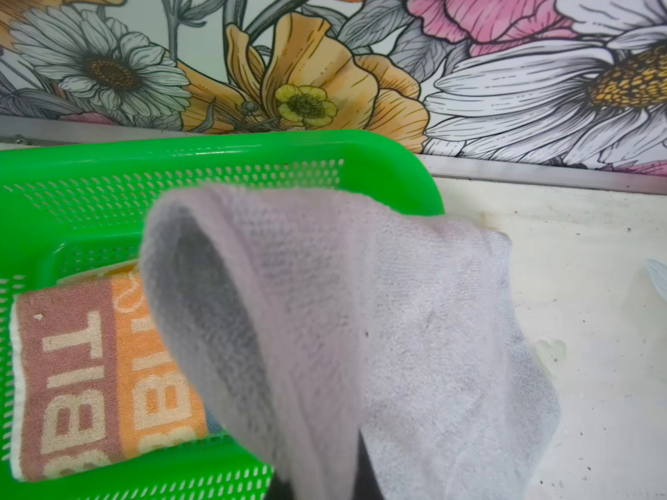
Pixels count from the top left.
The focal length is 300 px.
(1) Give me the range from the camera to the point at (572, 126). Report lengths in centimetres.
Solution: 30.5 cm.
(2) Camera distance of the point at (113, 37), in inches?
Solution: 8.5 in.
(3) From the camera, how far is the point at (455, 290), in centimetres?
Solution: 20.0 cm.
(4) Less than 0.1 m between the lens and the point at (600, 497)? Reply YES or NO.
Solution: NO.
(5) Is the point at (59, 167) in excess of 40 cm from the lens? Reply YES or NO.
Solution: NO.
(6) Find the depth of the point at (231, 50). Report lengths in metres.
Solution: 0.225 m.
